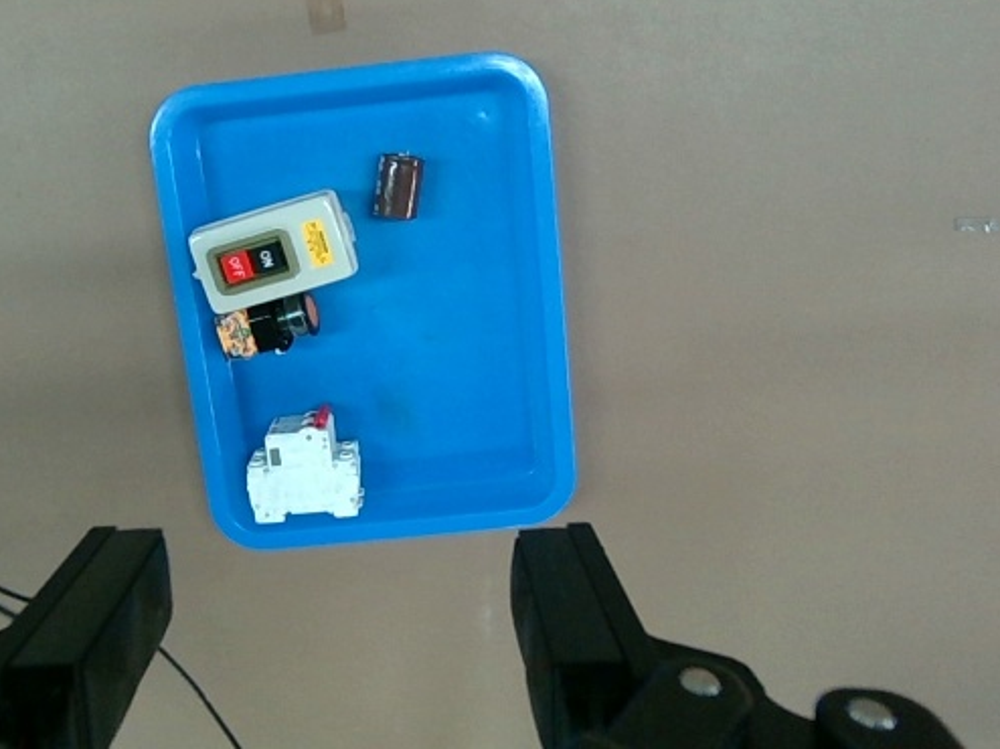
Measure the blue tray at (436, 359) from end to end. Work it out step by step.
Real span ≈ 32.9 cm
Endpoints: (343, 70), (392, 537)
Span in the image = sqrt((392 - 343)^2 + (537 - 70)^2) = 470 px
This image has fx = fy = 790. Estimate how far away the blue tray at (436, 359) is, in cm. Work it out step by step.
Distance = focal length * real span / span in the image = 790 * 32.9 / 470 = 55.3 cm
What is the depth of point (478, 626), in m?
0.61
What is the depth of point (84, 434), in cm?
58.9
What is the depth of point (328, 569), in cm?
60.6
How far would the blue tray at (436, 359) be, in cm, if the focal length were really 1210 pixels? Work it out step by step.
Distance = focal length * real span / span in the image = 1210 * 32.9 / 470 = 84.7 cm
